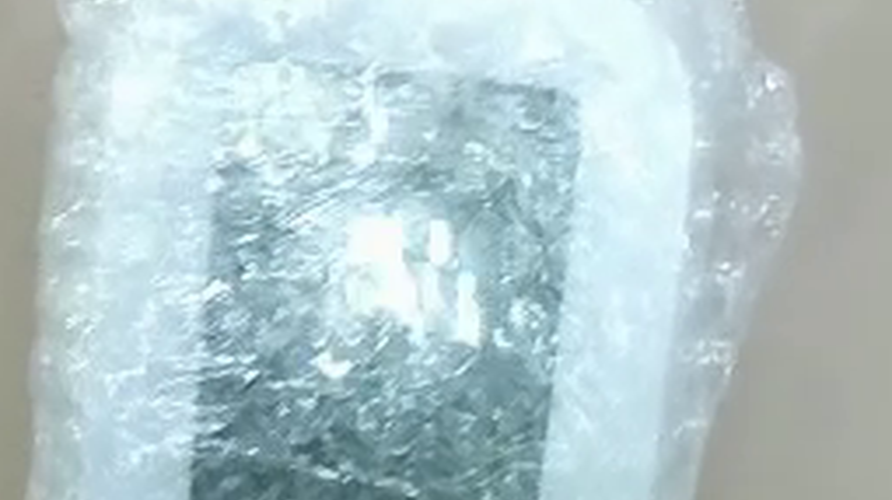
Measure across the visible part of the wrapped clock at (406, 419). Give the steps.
True size: about 7.9 cm
Opposite edges: (38, 402), (701, 433)
Apparent size = sqrt((701 - 38)^2 + (433 - 402)^2) = 664 px
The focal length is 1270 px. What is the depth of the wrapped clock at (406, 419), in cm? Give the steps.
Distance from the camera = focal length * true size / apparent size = 1270 * 7.9 / 664 = 15.1 cm
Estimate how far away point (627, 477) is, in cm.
14.4
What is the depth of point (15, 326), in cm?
19.2
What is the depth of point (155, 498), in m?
0.14
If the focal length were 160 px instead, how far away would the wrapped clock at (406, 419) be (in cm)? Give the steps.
Distance from the camera = focal length * true size / apparent size = 160 * 7.9 / 664 = 1.9 cm
